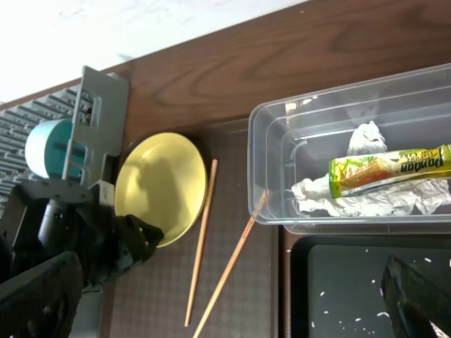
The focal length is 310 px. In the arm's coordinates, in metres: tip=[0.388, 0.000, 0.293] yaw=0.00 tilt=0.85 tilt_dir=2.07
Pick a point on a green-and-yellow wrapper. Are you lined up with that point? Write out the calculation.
Green-and-yellow wrapper: pixel (361, 173)
Where the gripper would land, going straight down: (354, 266)
Offset right in the image ≈ 0.022 m
Offset up in the image ≈ 0.097 m
Image right, in the arm's axes = (cos(yaw), sin(yaw)) = (cos(0.00), sin(0.00)) = (1.000, 0.000)
Image up, in the arm's axes = (-sin(yaw), cos(yaw)) = (0.000, 1.000)
Move = offset right × image right + offset up × image up = 0.022 × (1.000, 0.000) + 0.097 × (0.000, 1.000) = (0.022, 0.097) m
Goal = tip + move = (0.388, 0.000) + (0.022, 0.097) = (0.410, 0.097) m
Distance to move = √(0.022² + 0.097²) = 0.099 m
Lined up (within 0.02 m)? 0.099 ≥ 0.02, so no
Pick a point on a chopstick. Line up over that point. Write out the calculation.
Chopstick: pixel (215, 162)
Where the gripper would land, going straight down: (354, 266)
Offset right in the image ≈ -0.182 m
Offset up in the image ≈ 0.148 m
Image right, in the arm's axes = (cos(yaw), sin(yaw)) = (cos(0.00), sin(0.00)) = (1.000, 0.000)
Image up, in the arm's axes = (-sin(yaw), cos(yaw)) = (0.000, 1.000)
Move = offset right × image right + offset up × image up = -0.182 × (1.000, 0.000) + 0.148 × (0.000, 1.000) = (-0.182, 0.148) m
Goal = tip + move = (0.388, 0.000) + (-0.182, 0.148) = (0.206, 0.148) m
Distance to move = √((-0.182)² + 0.148²) = 0.235 m
Already lined up (within 0.02 m)? 0.235 ≥ 0.02, so no
